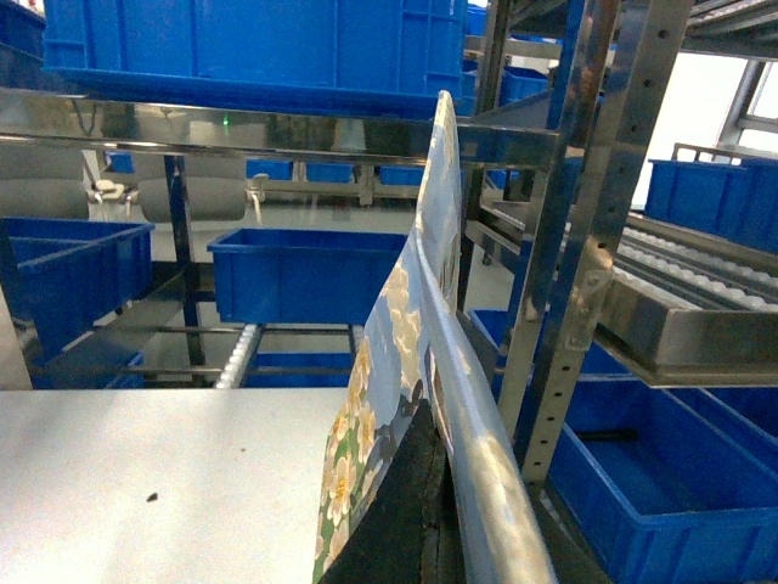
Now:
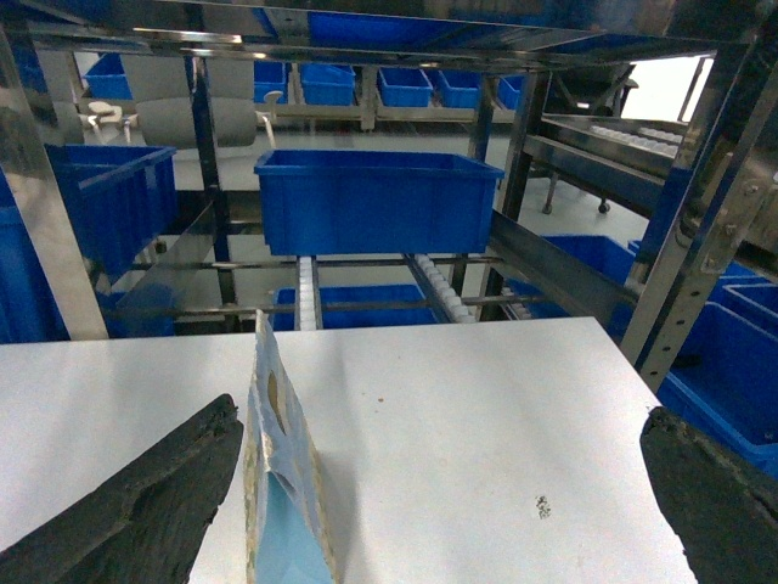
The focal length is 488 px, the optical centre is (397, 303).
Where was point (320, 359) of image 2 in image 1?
[206, 414]
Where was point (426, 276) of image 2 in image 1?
[354, 345]
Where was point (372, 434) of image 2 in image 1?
[224, 478]
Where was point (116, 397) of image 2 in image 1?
[21, 438]
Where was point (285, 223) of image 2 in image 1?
[233, 294]
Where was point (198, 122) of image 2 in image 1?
[175, 205]
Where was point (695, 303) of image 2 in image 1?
[569, 377]
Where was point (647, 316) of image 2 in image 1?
[516, 387]
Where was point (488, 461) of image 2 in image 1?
[314, 505]
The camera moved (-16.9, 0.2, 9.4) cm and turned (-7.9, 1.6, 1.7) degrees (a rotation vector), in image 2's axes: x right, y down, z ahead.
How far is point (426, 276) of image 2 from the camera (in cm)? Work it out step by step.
In image 1: (354, 345)
Lens distortion: small
With the camera's turn undone = (354, 345) rotated by (7.9, -1.6, -1.7) degrees = (341, 279)
Disparity in x = 341 − 426 = -85 px
Pixels from centre = 341 − 397 = -56 px
Depth = (focal length × move right − pixels from centre × move ahead) / disparity = (488 × (-16.9) − (-56) × 9.4) / (-85) = (-8247.2 − (-526.4)) / (-85) = -7720.8 / (-85) = 90.8 cm
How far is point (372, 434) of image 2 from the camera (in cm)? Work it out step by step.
In image 1: (224, 478)
Lens distortion: small
With the camera's turn undone = (224, 478) rotated by (7.9, -1.6, -1.7) degrees = (220, 412)
Disparity in x = 220 − 372 = -152 px
Pixels from centre = 220 − 397 = -177 px
Depth = (focal length × move right − pixels from centre × move ahead) / disparity = (488 × (-16.9) − (-177) × 9.4) / (-152) = (-8247.2 − (-1663.8)) / (-152) = -6583.4 / (-152) = 43.3 cm
